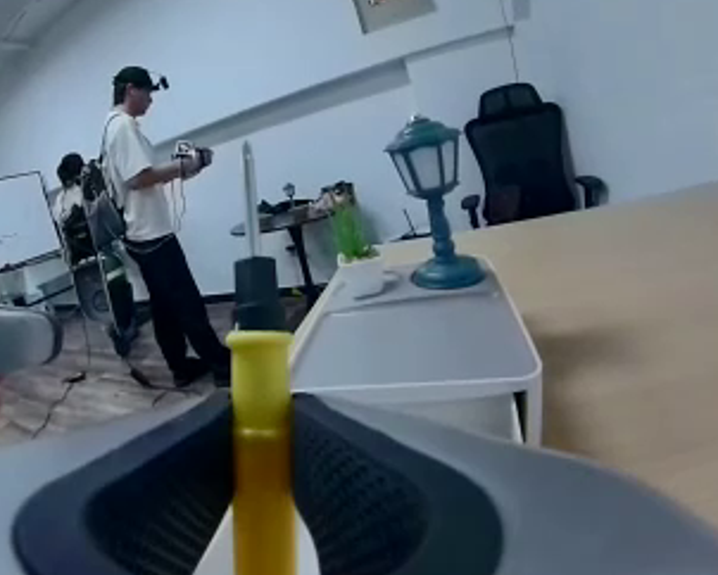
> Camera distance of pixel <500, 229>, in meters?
0.84 meters.
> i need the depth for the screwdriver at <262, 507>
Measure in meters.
0.11 meters.
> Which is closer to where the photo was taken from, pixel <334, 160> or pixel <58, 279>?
Pixel <334, 160>.
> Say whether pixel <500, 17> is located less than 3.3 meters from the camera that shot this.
Yes.
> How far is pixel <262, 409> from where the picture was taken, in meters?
0.11 meters.
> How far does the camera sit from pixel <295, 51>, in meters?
1.96 meters.
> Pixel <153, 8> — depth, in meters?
1.91 meters.
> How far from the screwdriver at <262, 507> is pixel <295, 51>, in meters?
2.45 meters.
